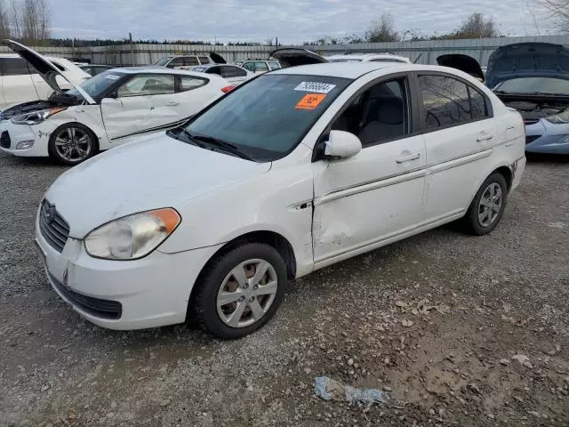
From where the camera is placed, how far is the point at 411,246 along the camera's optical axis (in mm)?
4352

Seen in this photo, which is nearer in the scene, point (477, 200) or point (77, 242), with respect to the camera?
point (77, 242)

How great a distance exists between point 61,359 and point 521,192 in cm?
574

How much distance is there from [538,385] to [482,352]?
13.9 inches

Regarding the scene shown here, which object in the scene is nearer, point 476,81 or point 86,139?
point 476,81

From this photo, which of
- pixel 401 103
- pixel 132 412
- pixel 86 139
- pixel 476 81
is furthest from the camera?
pixel 86 139

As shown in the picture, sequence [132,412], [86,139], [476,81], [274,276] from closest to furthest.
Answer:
[132,412] < [274,276] < [476,81] < [86,139]

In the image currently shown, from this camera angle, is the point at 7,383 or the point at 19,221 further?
the point at 19,221

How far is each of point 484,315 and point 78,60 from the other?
27.9 meters

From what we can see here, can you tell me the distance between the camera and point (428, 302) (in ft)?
11.2

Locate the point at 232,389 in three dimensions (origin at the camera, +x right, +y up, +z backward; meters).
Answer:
(-0.29, -0.97, -2.54)

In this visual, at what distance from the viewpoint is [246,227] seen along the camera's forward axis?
2701 mm

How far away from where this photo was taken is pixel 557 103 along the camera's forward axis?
26.6 ft

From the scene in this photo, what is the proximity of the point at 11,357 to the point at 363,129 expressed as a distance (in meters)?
2.74

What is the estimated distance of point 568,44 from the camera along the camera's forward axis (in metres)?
16.5

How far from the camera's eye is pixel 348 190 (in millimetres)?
3199

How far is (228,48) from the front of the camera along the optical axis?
2947 cm

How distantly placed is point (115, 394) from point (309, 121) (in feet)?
6.76

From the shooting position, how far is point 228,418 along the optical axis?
7.69ft

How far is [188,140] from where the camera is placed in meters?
3.54

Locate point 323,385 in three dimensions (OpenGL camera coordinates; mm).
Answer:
(215, -957, -2564)

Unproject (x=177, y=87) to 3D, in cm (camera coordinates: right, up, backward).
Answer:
(-185, 217, -796)

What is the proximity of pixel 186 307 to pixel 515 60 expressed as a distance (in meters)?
8.60
